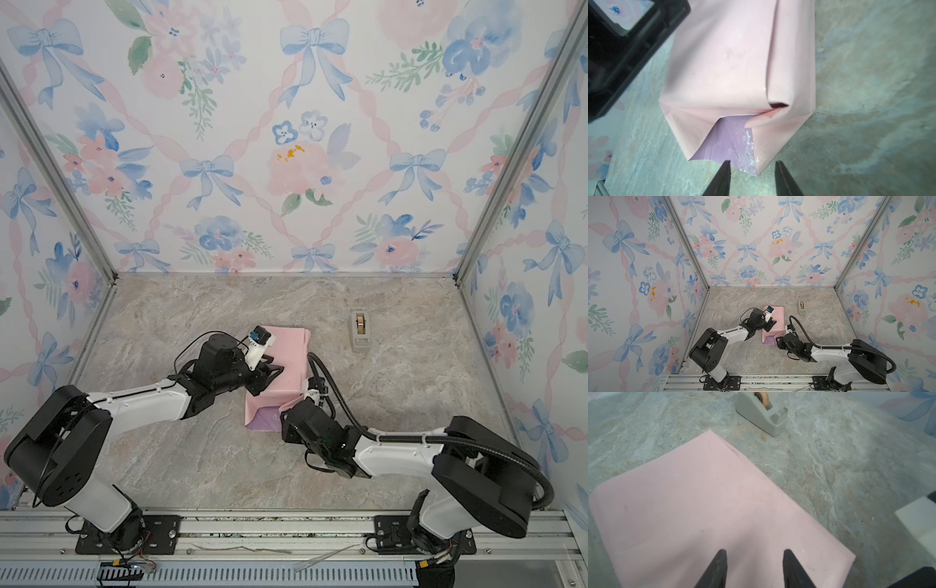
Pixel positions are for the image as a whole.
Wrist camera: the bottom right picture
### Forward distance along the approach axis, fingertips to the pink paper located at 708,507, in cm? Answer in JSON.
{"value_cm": 7.4}

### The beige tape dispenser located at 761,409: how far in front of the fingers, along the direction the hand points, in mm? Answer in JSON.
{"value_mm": 264}

